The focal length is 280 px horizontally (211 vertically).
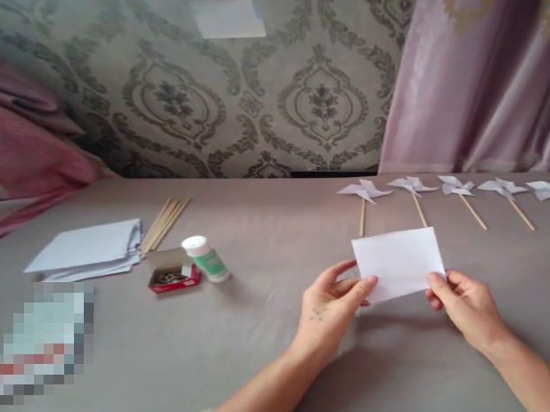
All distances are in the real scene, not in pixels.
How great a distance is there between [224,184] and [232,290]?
0.403 meters

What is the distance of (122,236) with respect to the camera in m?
0.601

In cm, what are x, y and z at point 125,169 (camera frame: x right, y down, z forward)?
(-40.6, -14.0, 104.9)

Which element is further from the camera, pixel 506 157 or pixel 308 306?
pixel 506 157

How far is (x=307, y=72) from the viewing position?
682mm

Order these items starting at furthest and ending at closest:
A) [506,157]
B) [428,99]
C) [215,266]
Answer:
[506,157], [428,99], [215,266]

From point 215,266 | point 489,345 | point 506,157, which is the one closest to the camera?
point 489,345

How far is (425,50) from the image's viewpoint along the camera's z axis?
493mm

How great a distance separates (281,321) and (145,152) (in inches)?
31.63

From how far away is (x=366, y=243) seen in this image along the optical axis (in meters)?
0.323

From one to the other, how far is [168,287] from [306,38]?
0.669 meters

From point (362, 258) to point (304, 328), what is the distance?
0.378ft

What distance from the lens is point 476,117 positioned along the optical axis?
23.84 inches

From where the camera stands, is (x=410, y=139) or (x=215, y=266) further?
(x=410, y=139)

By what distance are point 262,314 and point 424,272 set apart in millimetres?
223

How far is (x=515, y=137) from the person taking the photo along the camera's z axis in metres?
0.560

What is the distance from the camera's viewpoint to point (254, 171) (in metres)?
0.942

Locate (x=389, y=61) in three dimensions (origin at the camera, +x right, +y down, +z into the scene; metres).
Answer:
(0.252, -0.429, 0.611)

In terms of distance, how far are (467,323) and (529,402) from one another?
0.101m

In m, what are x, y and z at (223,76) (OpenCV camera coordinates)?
(-0.101, -0.386, 0.744)

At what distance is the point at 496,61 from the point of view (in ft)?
1.681

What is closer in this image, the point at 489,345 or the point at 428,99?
the point at 489,345

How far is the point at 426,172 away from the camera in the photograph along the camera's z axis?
2.261 ft
